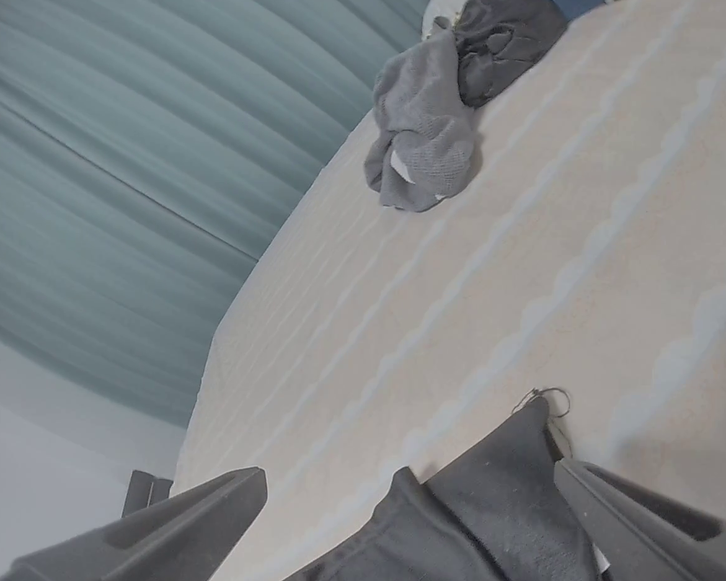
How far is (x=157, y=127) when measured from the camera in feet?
4.00

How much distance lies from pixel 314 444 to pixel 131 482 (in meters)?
2.35

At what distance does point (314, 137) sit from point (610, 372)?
4.834 ft

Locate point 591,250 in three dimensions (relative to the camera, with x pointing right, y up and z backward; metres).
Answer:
(0.130, 0.024, -0.156)

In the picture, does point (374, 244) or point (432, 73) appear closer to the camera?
point (432, 73)

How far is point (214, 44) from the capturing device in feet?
3.59

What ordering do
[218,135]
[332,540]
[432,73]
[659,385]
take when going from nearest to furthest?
1. [659,385]
2. [332,540]
3. [432,73]
4. [218,135]

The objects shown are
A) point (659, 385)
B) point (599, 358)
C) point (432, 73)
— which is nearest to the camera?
point (659, 385)

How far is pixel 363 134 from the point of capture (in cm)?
90.1

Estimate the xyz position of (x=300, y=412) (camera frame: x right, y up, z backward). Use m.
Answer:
(-0.074, -0.139, -0.356)

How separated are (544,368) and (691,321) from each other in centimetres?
7.6

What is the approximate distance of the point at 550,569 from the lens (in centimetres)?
9.1

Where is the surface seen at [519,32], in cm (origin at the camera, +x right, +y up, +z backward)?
(17.4, 30.8, -29.1)

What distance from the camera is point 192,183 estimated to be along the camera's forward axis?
137.2cm

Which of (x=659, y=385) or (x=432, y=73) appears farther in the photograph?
(x=432, y=73)

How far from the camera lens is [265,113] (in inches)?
50.23

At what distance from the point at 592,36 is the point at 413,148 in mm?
243

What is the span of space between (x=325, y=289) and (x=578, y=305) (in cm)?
36.9

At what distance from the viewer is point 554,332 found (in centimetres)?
15.4

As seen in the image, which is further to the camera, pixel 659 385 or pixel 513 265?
pixel 513 265

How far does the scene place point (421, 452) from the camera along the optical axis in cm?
18.8

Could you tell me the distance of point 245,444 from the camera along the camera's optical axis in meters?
0.47

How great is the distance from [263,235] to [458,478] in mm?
1558
